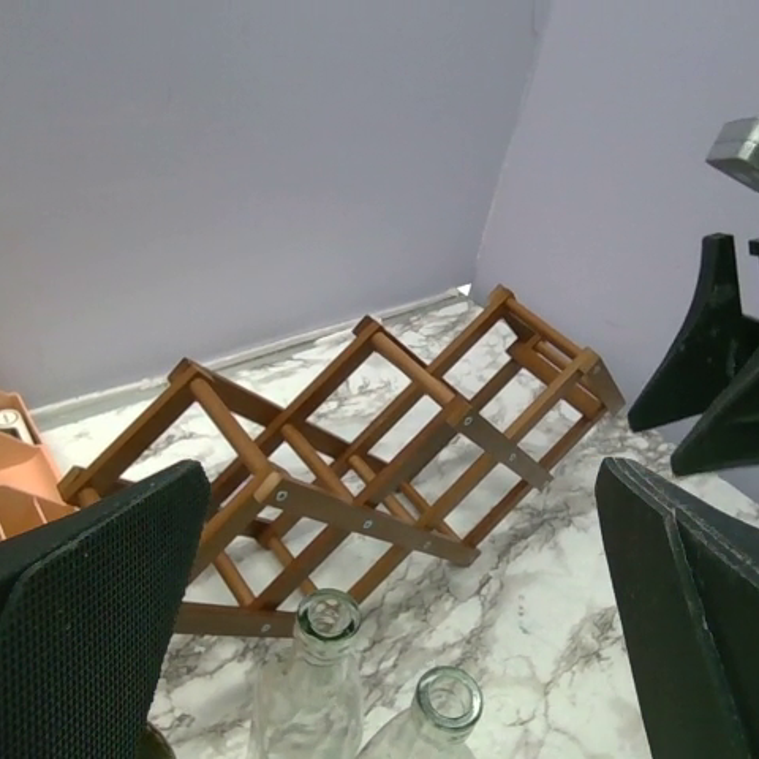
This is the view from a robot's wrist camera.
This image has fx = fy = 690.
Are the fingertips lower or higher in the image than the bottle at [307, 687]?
Higher.
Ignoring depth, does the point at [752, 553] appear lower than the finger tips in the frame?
Yes.
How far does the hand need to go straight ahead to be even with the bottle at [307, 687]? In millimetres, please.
17 millimetres.
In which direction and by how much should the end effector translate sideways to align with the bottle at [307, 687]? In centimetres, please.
5.1 centimetres left.
